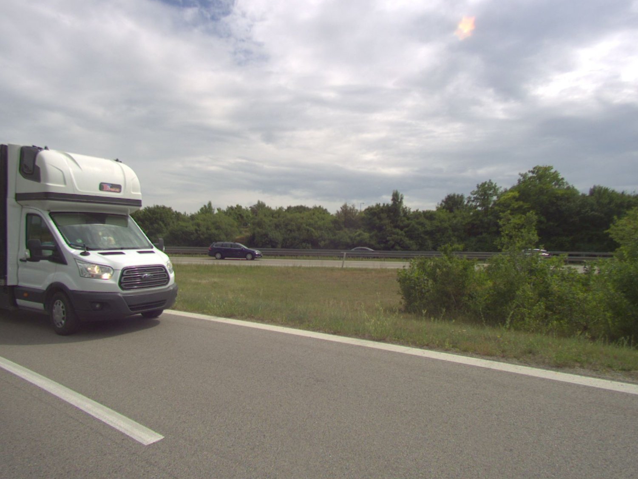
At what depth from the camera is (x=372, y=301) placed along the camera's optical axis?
57.5 feet

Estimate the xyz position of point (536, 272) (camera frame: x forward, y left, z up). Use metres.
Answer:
(14.95, -7.21, -1.09)

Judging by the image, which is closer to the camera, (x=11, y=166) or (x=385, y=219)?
(x=11, y=166)

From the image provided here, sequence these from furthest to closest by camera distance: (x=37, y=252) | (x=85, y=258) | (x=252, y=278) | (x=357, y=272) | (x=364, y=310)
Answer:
1. (x=357, y=272)
2. (x=252, y=278)
3. (x=364, y=310)
4. (x=37, y=252)
5. (x=85, y=258)

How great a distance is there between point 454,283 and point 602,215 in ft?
172

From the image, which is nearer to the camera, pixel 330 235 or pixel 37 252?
pixel 37 252

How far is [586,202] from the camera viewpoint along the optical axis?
57.5 m

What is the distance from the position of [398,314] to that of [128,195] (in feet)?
29.9

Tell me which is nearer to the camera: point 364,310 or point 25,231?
point 25,231

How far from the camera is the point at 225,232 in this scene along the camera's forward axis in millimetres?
60087

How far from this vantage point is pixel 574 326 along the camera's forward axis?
11.6m

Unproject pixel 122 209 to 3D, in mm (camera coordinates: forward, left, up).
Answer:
(8399, 4053, 612)

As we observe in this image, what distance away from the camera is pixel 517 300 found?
12693 millimetres

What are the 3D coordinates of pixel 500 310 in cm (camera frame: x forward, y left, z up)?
(1258, -510, -195)

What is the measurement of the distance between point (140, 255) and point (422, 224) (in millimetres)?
55507

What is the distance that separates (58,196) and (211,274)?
1705cm

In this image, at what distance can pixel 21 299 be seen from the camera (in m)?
6.98

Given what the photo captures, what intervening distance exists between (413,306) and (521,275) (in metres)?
3.40

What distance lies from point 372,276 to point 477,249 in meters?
36.7

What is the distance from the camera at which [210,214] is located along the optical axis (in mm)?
67527

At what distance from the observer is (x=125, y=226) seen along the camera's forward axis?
8361 mm

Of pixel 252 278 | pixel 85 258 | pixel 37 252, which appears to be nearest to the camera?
pixel 85 258

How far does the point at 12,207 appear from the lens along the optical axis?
7.28 meters
